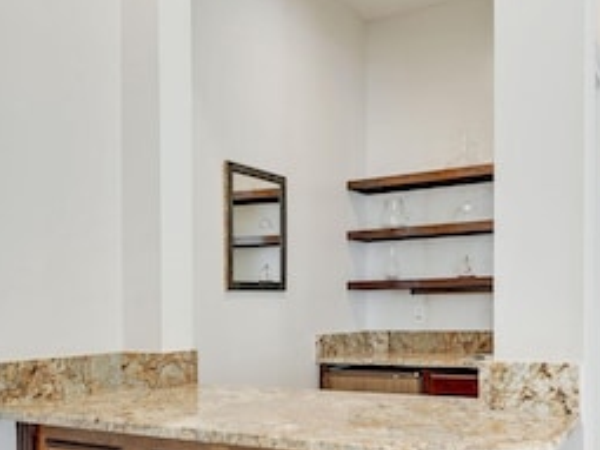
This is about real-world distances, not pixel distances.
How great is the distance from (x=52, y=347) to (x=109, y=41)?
3.35 feet

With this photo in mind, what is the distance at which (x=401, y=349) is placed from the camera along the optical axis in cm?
399

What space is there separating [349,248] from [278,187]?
0.78m

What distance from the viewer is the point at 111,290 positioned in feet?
7.64

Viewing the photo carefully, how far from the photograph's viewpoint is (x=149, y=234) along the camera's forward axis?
2328 mm

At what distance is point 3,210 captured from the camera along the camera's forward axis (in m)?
2.02

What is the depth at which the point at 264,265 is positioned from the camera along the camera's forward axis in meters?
3.28

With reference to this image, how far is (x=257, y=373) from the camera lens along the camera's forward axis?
10.5ft

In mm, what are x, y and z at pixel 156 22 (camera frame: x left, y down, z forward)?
(459, -639, 2403)

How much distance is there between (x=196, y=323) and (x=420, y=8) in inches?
94.5

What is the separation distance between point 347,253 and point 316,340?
1.99 ft

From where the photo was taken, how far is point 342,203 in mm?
4014

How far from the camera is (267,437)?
1.40 m

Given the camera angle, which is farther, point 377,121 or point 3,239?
point 377,121

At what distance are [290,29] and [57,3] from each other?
160 centimetres

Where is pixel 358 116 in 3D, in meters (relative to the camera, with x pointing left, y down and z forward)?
(-0.36, -0.62, 4.27)

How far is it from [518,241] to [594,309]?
0.32 m

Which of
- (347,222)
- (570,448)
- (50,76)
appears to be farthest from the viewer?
(347,222)

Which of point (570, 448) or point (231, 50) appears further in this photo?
point (231, 50)

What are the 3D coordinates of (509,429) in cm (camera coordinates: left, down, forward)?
(-44, 43, 140)

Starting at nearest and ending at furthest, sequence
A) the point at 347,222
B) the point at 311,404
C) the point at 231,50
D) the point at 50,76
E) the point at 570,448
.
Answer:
the point at 570,448 → the point at 311,404 → the point at 50,76 → the point at 231,50 → the point at 347,222

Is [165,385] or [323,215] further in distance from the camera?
[323,215]

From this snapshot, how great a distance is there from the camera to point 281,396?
2003mm
